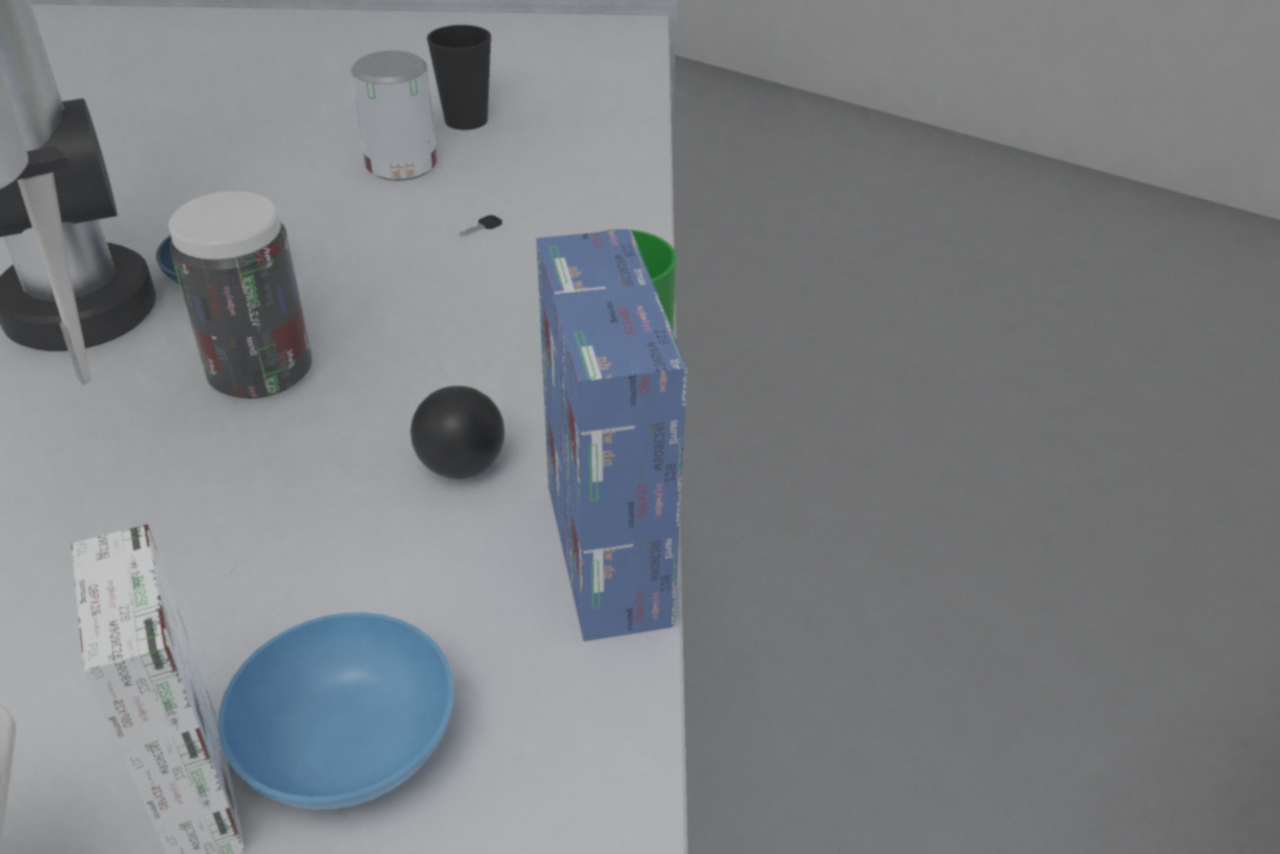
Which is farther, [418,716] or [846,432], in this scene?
[846,432]

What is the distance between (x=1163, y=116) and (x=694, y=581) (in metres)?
1.773

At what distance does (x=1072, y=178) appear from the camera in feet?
9.503

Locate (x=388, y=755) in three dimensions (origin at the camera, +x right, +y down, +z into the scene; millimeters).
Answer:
(-143, 187, 669)

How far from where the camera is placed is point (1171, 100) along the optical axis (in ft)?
9.013

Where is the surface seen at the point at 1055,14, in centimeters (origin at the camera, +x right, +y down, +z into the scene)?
(98.7, -98.0, 279.0)

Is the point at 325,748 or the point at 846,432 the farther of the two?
the point at 846,432

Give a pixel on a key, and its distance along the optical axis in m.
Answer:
[483, 224], 1.128 m

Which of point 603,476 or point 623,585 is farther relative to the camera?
point 623,585

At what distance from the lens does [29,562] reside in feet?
2.575

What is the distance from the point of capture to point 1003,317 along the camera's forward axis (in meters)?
2.425

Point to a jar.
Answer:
(241, 293)

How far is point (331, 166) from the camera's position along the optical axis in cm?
122.0

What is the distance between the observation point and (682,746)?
0.681 meters

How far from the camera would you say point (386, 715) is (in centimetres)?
69.0

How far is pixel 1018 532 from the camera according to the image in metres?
1.942

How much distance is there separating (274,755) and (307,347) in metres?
0.373

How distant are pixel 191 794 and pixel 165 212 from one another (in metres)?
0.725

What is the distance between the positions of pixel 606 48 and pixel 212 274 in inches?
30.44
